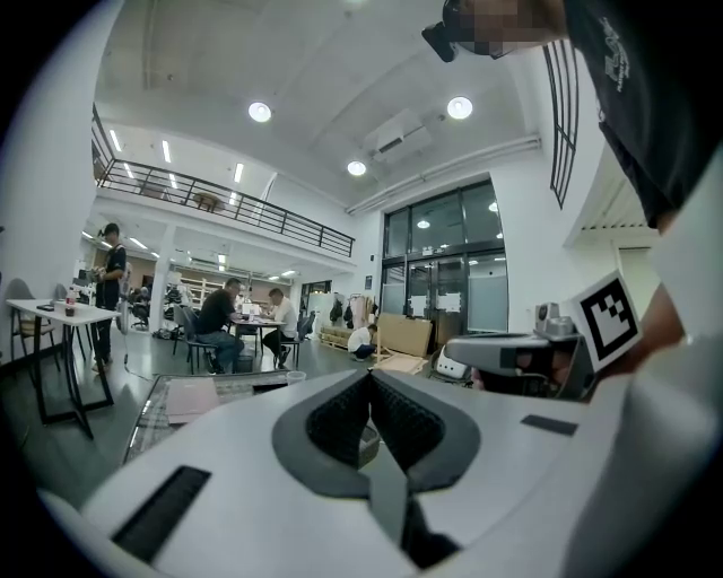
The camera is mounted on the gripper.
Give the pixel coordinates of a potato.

potato not found

